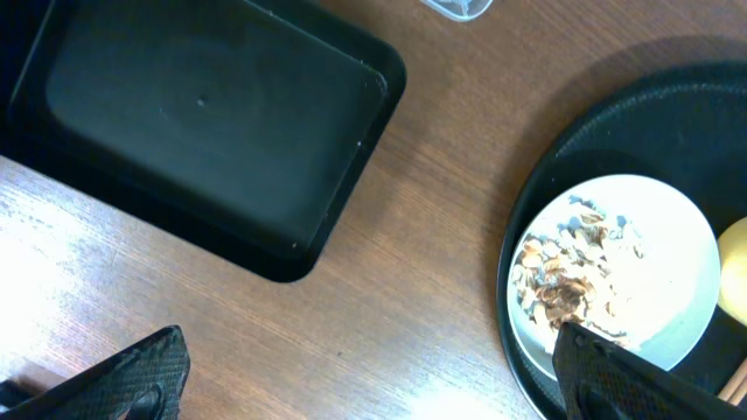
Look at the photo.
Would tapping the pale grey round plate at (671, 280) from the left move it closer to the middle of the image?
Answer: no
If the camera pans right, will the pale grey round plate at (671, 280) drift toward the middle of the frame?
Answer: yes
A vertical line starts at the photo's centre and slides sideways. To reach a side edge without ever crossing the shallow black rectangular tray at (200, 117), which way should it slide, left or right?
Answer: right
